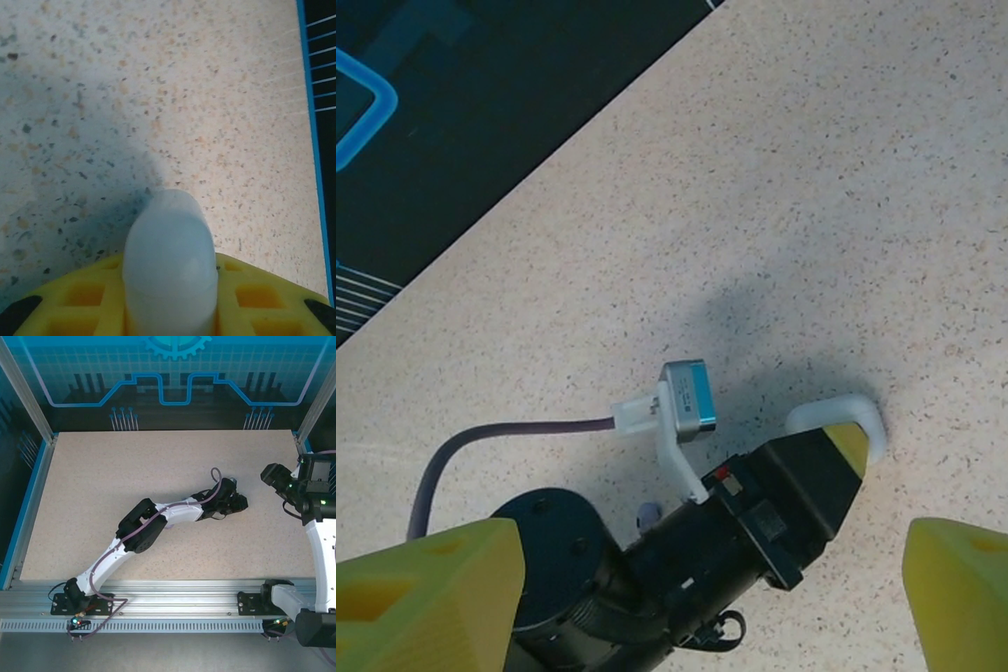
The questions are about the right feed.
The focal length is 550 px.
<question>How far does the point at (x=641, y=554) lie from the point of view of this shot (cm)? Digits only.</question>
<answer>26.1</answer>
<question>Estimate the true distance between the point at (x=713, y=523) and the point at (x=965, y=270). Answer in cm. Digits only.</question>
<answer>22.2</answer>
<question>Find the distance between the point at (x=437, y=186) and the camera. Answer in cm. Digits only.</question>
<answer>60.6</answer>
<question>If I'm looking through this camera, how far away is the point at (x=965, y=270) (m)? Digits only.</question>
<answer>0.333</answer>
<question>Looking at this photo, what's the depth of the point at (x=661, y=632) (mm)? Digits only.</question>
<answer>250</answer>
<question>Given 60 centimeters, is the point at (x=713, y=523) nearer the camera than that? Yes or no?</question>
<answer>Yes.</answer>
